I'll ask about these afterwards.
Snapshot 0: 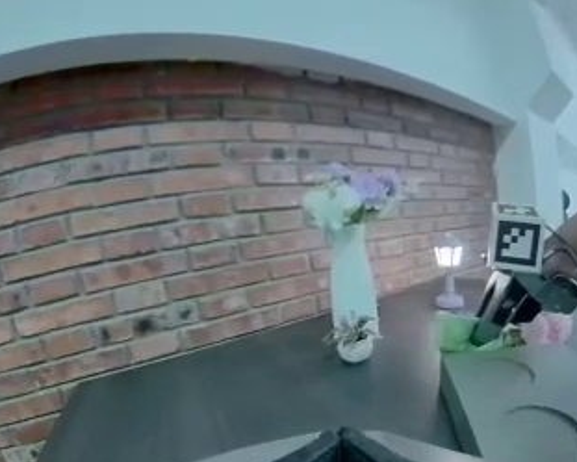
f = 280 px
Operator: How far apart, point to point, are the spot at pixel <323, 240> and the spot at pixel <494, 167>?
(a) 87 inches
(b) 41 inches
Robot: (b) 41 inches
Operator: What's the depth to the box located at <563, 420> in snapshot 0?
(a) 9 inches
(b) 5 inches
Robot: (b) 5 inches
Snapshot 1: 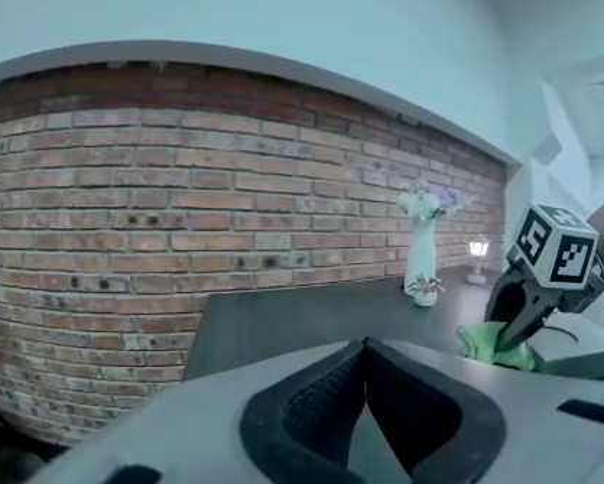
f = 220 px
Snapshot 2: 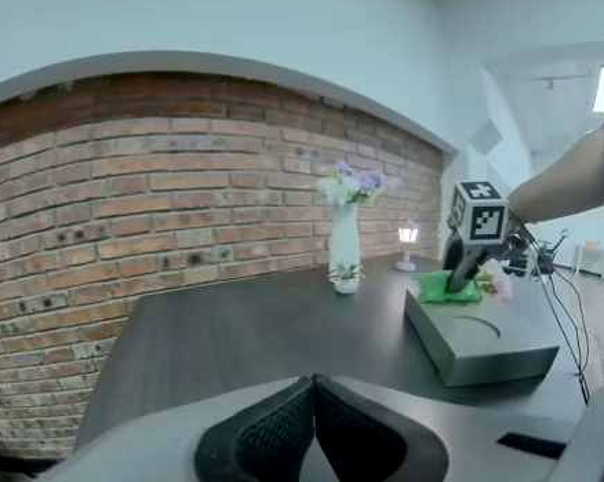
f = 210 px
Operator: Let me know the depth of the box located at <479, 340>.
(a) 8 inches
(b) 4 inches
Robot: (a) 8 inches
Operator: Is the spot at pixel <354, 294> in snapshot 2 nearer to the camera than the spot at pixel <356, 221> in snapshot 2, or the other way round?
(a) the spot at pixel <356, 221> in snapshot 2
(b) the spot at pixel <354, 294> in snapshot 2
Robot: (b) the spot at pixel <354, 294> in snapshot 2
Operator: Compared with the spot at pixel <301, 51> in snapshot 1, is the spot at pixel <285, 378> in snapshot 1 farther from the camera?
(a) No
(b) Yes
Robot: (a) No
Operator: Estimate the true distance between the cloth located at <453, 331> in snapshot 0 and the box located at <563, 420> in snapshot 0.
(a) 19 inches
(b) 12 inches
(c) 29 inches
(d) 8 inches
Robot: (d) 8 inches
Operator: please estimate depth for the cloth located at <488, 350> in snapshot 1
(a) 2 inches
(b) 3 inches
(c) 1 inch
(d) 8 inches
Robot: (d) 8 inches
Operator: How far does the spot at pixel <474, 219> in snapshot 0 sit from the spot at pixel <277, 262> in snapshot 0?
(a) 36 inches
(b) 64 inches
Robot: (a) 36 inches
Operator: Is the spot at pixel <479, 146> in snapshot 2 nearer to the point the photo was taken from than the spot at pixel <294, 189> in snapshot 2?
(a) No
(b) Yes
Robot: (a) No
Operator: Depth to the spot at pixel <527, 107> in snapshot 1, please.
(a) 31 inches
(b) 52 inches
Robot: (a) 31 inches
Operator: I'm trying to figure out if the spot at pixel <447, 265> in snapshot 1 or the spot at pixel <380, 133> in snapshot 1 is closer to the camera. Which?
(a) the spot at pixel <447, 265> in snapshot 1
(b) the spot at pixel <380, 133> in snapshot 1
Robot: (b) the spot at pixel <380, 133> in snapshot 1
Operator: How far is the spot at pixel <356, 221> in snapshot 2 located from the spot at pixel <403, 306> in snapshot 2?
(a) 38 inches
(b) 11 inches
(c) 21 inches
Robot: (b) 11 inches
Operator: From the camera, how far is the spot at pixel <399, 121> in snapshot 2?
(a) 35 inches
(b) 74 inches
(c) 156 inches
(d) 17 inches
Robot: (a) 35 inches
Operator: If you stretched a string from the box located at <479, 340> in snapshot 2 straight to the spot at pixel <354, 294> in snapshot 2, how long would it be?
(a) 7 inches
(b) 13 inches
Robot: (b) 13 inches
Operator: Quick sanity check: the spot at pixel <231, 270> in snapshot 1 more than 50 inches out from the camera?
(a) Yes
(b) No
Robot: (b) No
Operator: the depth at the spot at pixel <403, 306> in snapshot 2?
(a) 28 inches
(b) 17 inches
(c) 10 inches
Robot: (b) 17 inches
